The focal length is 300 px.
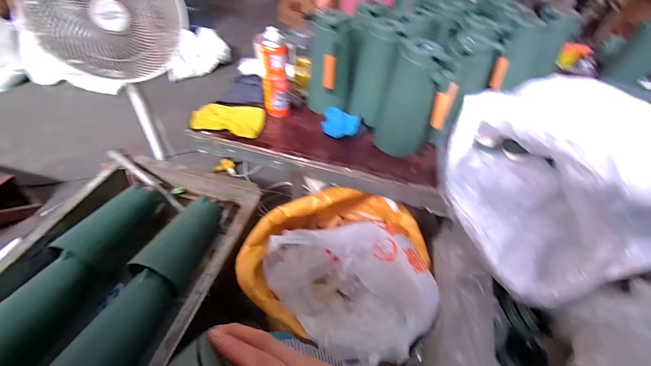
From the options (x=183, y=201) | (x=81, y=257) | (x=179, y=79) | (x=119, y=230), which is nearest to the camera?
(x=81, y=257)

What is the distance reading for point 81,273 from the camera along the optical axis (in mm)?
747

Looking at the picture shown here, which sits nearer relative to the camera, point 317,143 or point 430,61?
point 430,61

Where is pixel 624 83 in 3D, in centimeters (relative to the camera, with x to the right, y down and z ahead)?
(102.8, -34.1, 101.9)

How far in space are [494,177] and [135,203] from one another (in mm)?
945

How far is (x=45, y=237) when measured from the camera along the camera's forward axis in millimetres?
758

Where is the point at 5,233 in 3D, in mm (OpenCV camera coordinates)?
(-1503, 236, 1396)

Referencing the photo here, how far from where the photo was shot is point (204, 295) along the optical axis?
25.72 inches

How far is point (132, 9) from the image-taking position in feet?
2.529

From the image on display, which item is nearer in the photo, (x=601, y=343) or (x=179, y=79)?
(x=601, y=343)

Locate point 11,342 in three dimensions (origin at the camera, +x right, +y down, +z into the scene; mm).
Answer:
(-681, 346, 645)

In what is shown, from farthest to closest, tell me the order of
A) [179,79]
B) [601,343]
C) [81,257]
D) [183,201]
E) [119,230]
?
[179,79], [183,201], [119,230], [81,257], [601,343]

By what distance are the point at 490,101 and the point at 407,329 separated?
52.6 cm

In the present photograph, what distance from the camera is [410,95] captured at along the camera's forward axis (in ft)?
2.257

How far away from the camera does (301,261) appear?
0.702 m

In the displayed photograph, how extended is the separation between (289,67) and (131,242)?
28.11 inches

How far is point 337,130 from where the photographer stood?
2.645ft

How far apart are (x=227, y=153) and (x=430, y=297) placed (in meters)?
0.609

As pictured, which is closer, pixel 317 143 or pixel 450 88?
pixel 450 88

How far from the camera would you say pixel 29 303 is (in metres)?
0.657

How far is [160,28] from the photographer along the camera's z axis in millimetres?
843

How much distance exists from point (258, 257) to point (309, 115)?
0.438 metres

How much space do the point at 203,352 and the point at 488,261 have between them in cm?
60.8
